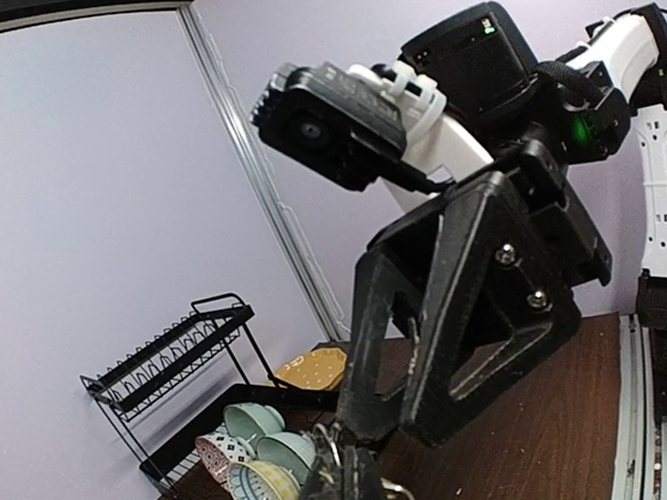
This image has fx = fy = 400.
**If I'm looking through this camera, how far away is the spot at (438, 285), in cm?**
approx. 11.6 centimeters

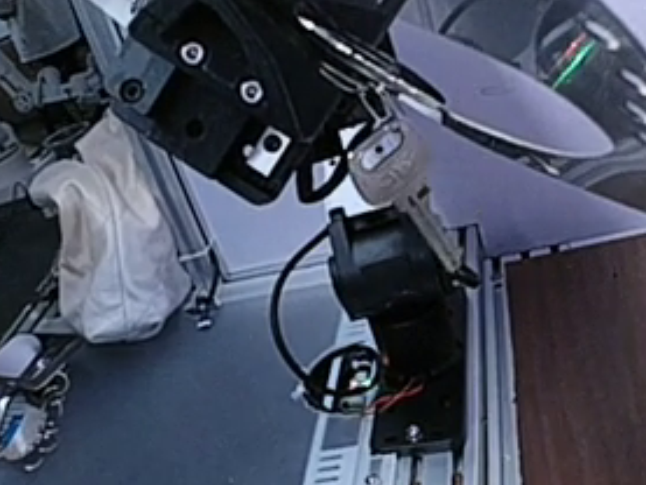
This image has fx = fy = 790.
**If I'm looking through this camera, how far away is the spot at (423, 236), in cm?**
approx. 54.3 centimeters

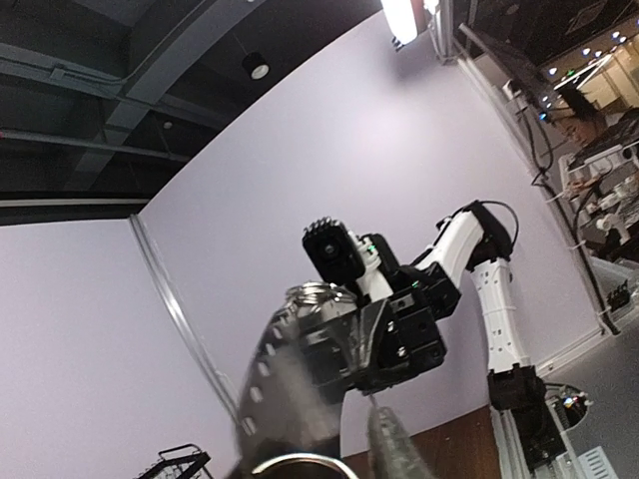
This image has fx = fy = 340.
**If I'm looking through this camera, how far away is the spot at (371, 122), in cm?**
approx. 72.3 centimeters

